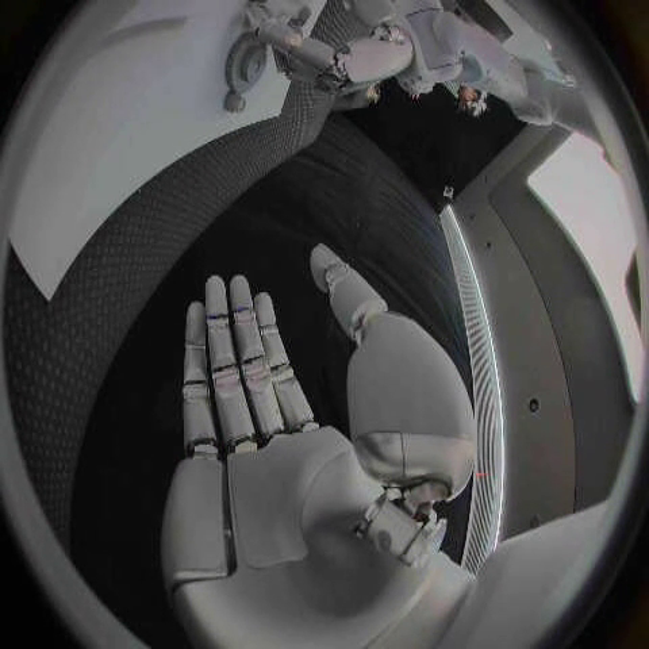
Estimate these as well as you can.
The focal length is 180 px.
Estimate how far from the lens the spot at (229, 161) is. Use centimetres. 22.5 cm
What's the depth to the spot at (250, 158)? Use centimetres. 28.2 cm
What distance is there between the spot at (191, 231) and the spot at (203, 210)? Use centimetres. 3.3 cm
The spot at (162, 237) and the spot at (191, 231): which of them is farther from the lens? the spot at (191, 231)
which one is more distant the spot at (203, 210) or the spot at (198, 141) the spot at (203, 210)
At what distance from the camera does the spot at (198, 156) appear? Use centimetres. 15.5 cm
